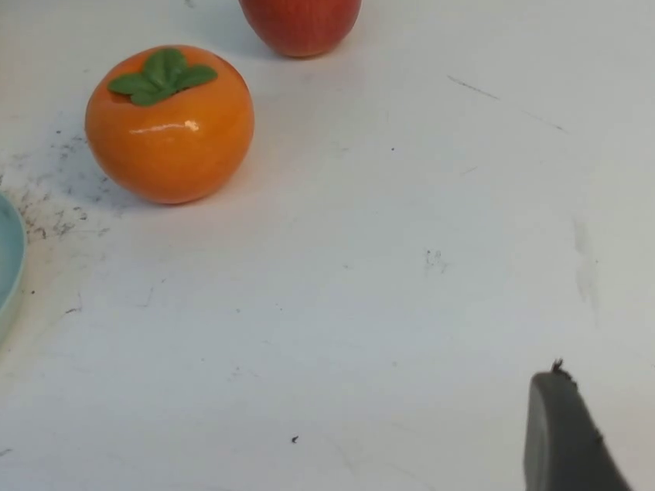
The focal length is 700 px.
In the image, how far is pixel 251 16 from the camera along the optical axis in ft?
1.481

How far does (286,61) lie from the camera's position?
18.60 inches

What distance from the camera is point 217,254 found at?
0.335 m

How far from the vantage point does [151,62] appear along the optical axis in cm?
35.9

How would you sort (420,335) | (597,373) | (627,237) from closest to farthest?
(597,373), (420,335), (627,237)

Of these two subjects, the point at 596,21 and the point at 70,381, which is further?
the point at 596,21

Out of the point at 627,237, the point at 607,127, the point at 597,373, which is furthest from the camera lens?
the point at 607,127

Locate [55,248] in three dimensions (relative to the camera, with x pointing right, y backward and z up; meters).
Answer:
(-0.134, -0.352, -0.002)

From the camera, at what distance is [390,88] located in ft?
1.417

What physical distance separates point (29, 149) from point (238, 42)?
162 mm

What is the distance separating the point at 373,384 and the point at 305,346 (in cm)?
3.4

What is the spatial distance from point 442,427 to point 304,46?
0.287 m

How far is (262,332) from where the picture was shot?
0.970 ft

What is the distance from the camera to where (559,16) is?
478 mm

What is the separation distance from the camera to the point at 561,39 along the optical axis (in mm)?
455

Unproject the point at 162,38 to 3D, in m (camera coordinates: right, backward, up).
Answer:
(-0.120, -0.517, 0.150)

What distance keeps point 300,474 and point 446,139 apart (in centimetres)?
21.1

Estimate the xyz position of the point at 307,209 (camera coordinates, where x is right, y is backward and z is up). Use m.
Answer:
(-0.010, -0.354, 0.018)

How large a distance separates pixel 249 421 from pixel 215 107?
15.3 centimetres

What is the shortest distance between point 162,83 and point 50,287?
0.362 ft

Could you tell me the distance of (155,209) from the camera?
366 mm

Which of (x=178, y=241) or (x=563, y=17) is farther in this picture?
(x=563, y=17)
